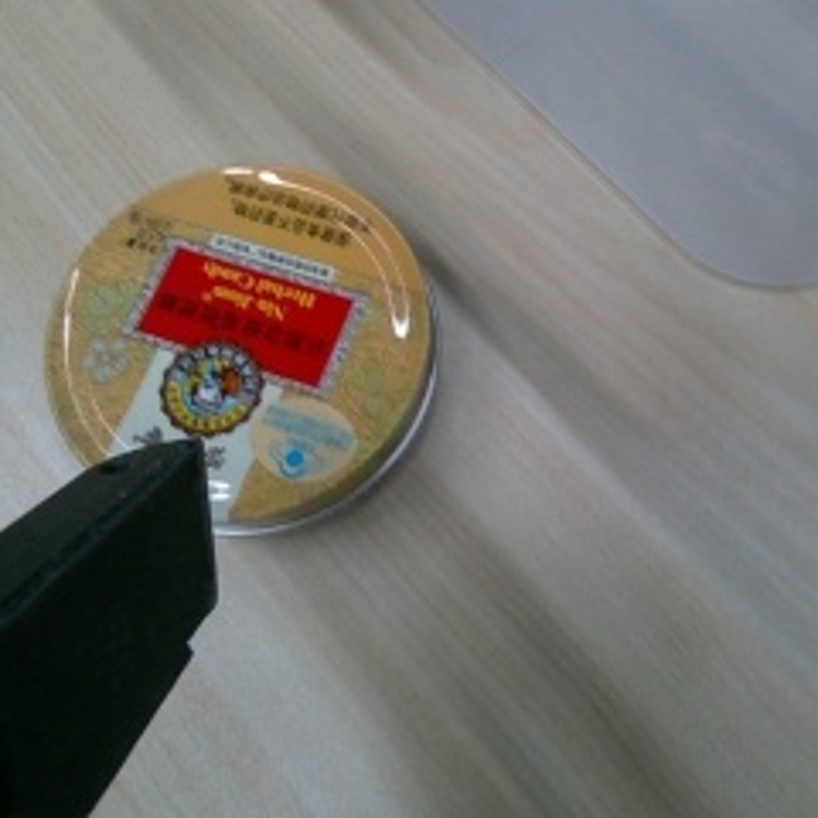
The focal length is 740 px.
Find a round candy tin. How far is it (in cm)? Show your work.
Pixel: (240, 332)
Edges: (82, 254), (413, 428)
Size in pixels = sqrt((413 - 82)^2 + (428 - 254)^2) = 374 px
Actual size ≈ 7.1 cm
Depth = focal length * actual size / size in pixels = 740 * 7.1 / 374 = 14.0 cm
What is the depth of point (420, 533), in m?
0.15
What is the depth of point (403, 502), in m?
0.15
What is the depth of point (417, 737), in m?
0.14
